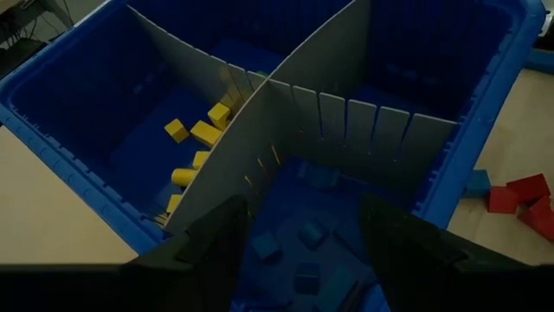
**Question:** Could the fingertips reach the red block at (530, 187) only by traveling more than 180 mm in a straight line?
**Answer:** yes

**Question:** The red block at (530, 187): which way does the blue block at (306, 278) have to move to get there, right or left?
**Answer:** right

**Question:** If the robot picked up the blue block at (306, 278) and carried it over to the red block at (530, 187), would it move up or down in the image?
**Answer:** up

